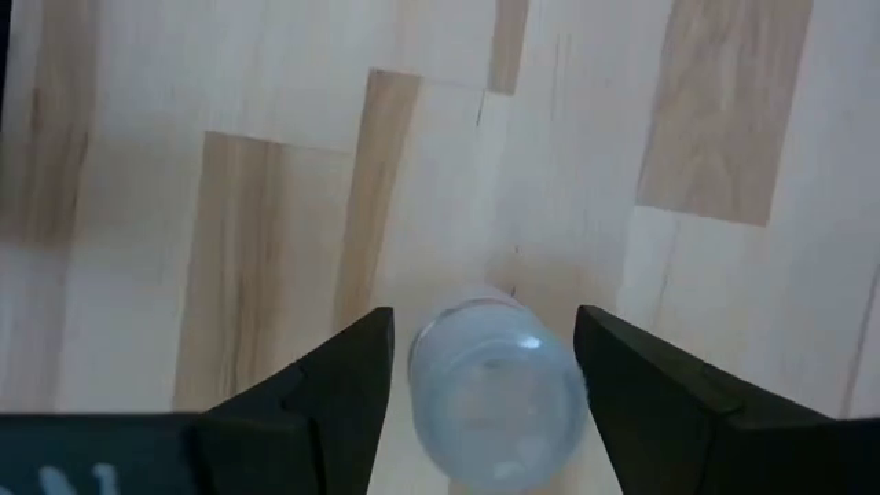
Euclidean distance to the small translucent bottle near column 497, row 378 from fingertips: 0.032 m
